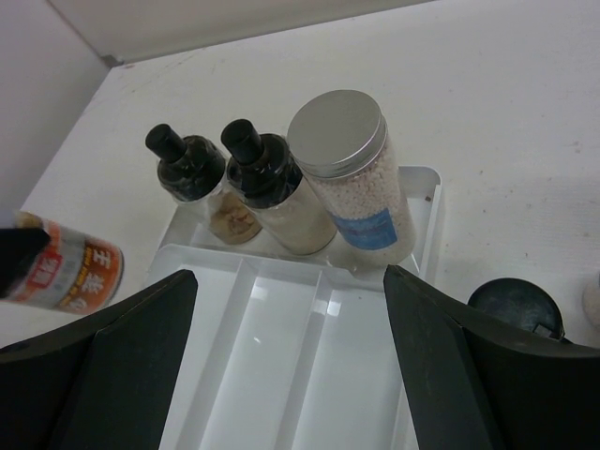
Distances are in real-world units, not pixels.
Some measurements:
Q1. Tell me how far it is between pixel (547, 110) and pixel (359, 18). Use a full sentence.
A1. Going straight from pixel (547, 110) to pixel (359, 18) covers 29.0 centimeters.

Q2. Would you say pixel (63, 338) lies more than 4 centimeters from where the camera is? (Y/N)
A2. Y

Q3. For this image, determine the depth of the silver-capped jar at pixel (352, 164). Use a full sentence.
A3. The camera depth at the silver-capped jar at pixel (352, 164) is 20.2 centimeters.

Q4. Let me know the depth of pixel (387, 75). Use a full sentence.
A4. From where the picture was taken, pixel (387, 75) is about 43.3 centimeters away.

